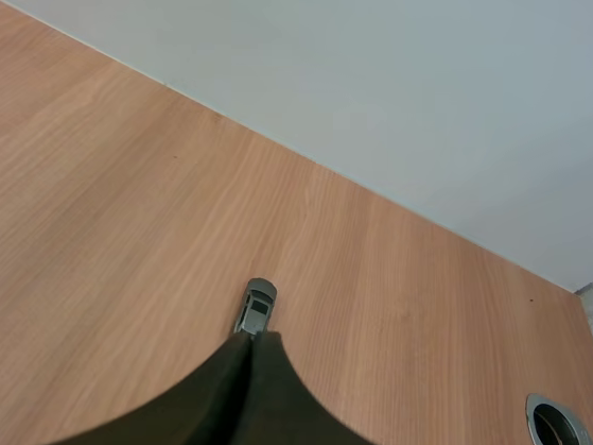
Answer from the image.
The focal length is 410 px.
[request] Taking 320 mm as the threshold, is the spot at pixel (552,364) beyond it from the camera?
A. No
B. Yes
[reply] B. Yes
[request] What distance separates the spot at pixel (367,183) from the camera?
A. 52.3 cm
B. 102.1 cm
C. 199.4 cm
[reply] A. 52.3 cm
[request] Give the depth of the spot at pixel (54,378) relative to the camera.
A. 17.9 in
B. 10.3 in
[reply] B. 10.3 in
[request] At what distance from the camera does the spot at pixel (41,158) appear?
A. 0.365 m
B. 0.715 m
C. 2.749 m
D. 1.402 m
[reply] A. 0.365 m
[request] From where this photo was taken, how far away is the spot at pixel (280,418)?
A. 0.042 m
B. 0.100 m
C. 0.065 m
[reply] C. 0.065 m
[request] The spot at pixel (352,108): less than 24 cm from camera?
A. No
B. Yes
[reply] A. No
